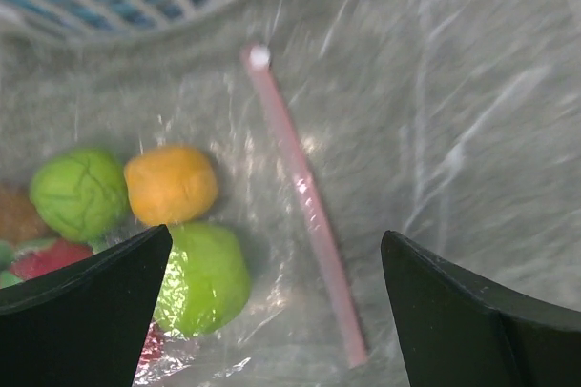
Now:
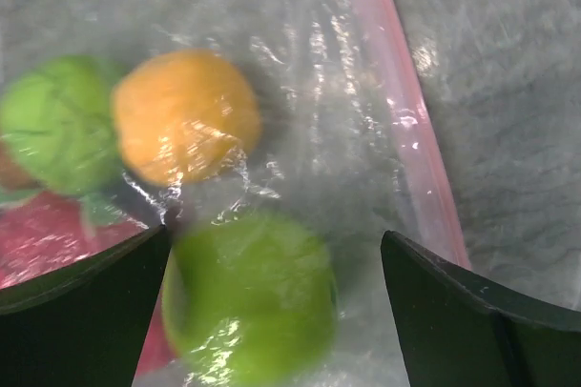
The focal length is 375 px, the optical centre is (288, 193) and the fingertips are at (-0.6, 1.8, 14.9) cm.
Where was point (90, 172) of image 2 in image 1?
[101, 223]
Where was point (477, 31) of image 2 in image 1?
[335, 140]
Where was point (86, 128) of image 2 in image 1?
[104, 194]
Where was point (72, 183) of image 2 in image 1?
[87, 232]
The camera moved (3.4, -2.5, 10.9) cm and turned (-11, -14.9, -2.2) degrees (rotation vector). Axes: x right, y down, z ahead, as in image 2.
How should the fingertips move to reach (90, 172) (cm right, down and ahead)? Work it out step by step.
Same point in image 1: (101, 223)
Lens distortion: small
Corrected for the turn = (101, 223) rotated by (11, 14.9, 2.2) degrees = (211, 146)
Disparity in x = 211 - 90 = 121 px
Pixels from centre = 211 - 288 = -77 px
Depth = (focal length * move right - pixels from centre * move ahead) / disparity = (375 * 3.4 - (-77) * 10.9) / 121 = (1275 - (-839.3)) / 121 = 2114.3 / 121 = 17.5 cm
Right of the camera ≈ -9.4 cm
Down from the camera ≈ -1.0 cm
Offset = (right, down, depth) - fingertips = (-9.4, -1.0, 17.5) - (-0.6, 1.8, 14.9) = (-8.8, -2.8, 2.6) cm
Between the fingers? no
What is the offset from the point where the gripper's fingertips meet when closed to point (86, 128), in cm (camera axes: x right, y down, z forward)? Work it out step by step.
Same point in image 1: (104, 194)
Lens distortion: small
Corrected for the turn = (104, 194) rotated by (11, 14.9, 2.2) degrees = (213, 119)
Disparity in x = 213 - 86 = 127 px
Pixels from centre = 213 - 288 = -75 px
Depth = (focal length * move right - pixels from centre * move ahead) / disparity = (375 * 3.4 - (-75) * 10.9) / 127 = (1275 - (-817.5)) / 127 = 2092.5 / 127 = 16.5 cm
Right of the camera = (x - centre x) * depth / focal length = (86 - 288) * 16.5 / 375 = -8.9 cm
Down from the camera = (y - centre y) * depth / focal length = (128 - 193) * 16.5 / 375 = -2.9 cm
Offset = (right, down, depth) - fingertips = (-8.9, -2.9, 16.5) - (-0.6, 1.8, 14.9) = (-8.3, -4.7, 1.6) cm
Between the fingers? no
